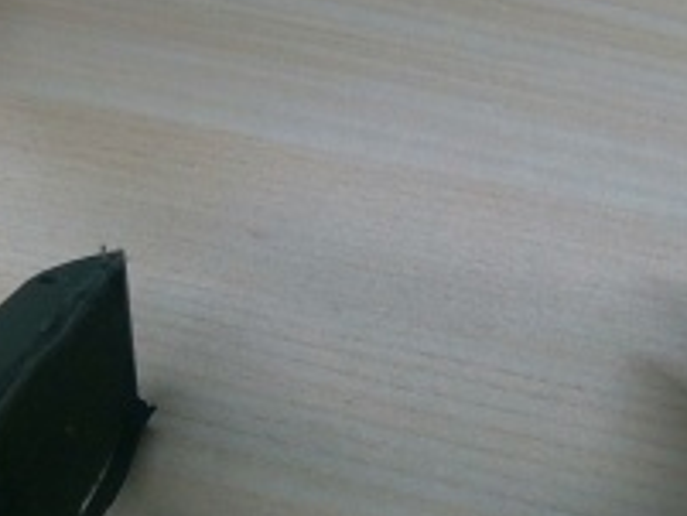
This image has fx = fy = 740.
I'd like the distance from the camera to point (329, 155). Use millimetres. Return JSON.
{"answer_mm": 123}

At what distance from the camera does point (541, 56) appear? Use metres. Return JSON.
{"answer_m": 0.133}

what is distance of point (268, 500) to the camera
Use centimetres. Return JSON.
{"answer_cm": 9.7}

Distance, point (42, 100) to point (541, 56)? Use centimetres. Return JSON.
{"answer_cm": 8.9}

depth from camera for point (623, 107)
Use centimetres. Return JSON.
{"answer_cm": 12.8}

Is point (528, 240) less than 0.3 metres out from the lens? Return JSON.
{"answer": true}

